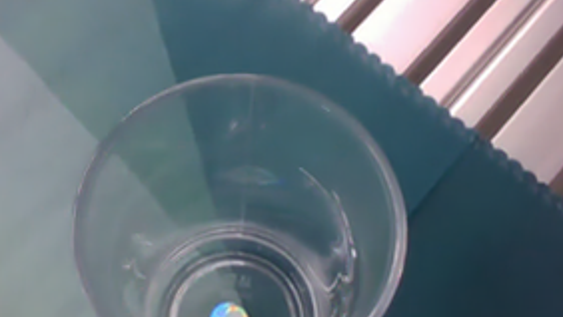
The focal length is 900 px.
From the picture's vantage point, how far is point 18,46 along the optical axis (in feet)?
1.327

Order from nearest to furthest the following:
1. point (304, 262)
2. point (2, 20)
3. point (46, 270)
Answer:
point (304, 262) → point (46, 270) → point (2, 20)

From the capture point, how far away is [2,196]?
1.236ft

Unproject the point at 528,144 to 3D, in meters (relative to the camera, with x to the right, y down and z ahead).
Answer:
(0.108, -0.006, 0.403)

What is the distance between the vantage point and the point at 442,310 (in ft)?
1.211

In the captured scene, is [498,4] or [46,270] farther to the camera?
[498,4]

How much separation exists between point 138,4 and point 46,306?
0.145m

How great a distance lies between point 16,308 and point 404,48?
0.205 m

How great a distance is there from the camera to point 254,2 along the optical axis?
1.374 ft

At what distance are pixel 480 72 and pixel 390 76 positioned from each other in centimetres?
4.1

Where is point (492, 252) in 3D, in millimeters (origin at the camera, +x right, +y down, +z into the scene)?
(88, 39, 380)

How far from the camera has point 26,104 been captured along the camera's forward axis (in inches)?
15.51

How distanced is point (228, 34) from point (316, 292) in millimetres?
150

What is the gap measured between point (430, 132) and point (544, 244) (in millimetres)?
67

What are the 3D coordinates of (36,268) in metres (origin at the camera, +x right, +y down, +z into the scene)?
(-0.101, 0.045, 0.365)

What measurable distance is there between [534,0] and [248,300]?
0.703 feet

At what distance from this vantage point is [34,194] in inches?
14.87

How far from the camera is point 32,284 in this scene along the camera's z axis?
363mm

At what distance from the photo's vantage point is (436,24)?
0.423m

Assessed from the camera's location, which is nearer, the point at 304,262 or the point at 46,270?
the point at 304,262

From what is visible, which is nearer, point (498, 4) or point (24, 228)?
point (24, 228)

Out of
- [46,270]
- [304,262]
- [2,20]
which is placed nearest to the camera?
[304,262]

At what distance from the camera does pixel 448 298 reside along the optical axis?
37.1 centimetres
